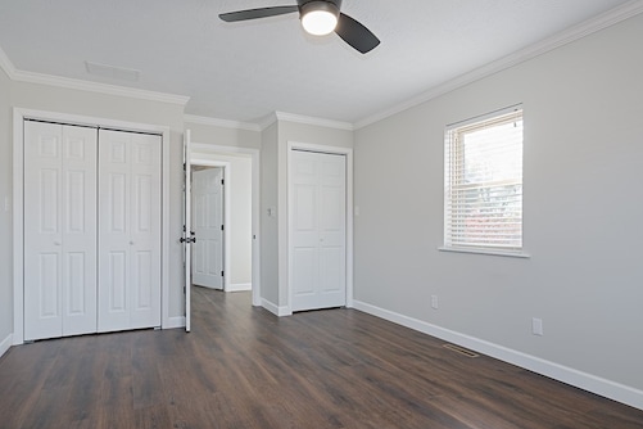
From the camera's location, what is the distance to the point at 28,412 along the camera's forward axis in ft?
7.30

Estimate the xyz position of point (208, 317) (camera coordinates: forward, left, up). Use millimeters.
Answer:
(4601, 1370, -1252)

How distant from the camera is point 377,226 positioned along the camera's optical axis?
4735 millimetres

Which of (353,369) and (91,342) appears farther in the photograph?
(91,342)

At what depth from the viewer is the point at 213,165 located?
6329mm

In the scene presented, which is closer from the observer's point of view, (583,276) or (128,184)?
(583,276)

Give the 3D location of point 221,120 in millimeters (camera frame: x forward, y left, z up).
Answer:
(4934, 1289, 1209)

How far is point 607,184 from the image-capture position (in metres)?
2.56

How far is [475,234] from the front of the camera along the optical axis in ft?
11.6

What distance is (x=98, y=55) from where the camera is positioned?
313cm

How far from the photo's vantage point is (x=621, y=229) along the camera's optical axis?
2.48 m

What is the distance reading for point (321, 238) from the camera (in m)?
5.07

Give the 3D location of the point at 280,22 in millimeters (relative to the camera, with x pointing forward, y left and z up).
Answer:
(2658, 284, 1317)

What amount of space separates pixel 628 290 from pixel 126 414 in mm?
3172

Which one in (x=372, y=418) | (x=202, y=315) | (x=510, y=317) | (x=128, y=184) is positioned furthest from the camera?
(x=202, y=315)

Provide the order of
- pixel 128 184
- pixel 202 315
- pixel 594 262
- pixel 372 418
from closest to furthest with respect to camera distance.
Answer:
pixel 372 418, pixel 594 262, pixel 128 184, pixel 202 315

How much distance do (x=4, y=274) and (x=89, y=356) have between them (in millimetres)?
1014

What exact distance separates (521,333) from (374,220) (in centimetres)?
218

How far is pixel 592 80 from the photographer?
104 inches

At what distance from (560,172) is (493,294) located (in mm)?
1124

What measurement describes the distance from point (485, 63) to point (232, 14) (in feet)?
7.40

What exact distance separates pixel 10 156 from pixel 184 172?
152cm

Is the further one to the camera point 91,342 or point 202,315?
point 202,315
